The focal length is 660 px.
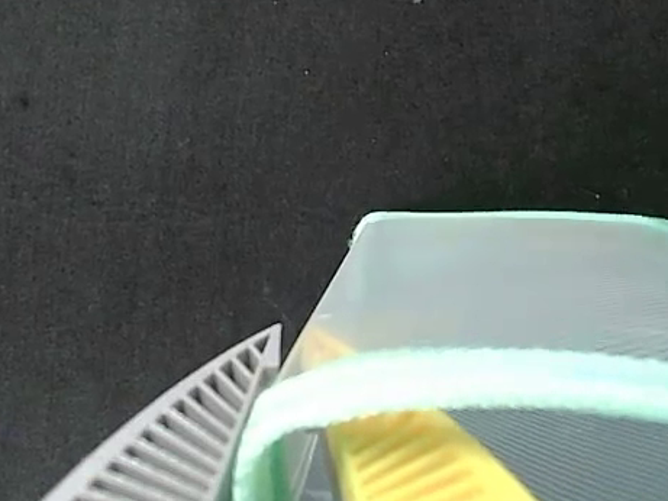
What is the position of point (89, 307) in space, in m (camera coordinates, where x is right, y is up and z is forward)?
(-0.085, -0.020, 0.228)

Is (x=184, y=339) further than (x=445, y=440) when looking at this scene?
Yes

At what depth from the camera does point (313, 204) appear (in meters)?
0.225

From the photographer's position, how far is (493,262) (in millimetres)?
208

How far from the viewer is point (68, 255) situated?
0.746ft

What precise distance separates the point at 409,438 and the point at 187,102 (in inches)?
6.34

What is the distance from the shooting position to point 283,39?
224mm

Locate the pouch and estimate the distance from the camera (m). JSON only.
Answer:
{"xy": [573, 322], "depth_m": 0.198}

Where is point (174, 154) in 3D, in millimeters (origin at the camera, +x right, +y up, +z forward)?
(-55, 33, 225)

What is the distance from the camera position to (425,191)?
0.223 metres

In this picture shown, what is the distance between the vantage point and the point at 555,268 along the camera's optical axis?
0.205 metres

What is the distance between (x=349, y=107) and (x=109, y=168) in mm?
86

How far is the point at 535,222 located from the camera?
214 millimetres

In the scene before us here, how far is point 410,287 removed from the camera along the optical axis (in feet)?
0.688

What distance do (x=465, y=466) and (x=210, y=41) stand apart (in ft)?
0.583

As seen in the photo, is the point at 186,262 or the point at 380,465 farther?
the point at 186,262

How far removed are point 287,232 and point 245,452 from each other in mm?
130
